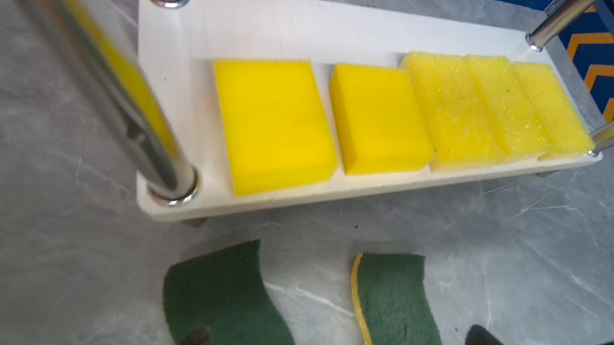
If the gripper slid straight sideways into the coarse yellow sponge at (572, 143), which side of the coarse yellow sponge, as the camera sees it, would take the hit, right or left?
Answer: left
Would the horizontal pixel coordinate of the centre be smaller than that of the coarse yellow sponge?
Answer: yes
